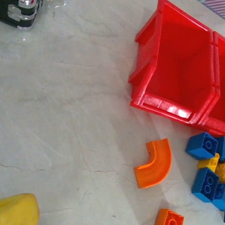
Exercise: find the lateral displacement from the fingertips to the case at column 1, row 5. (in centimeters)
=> left: 16.6 cm
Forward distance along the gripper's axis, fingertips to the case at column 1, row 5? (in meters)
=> 0.218 m
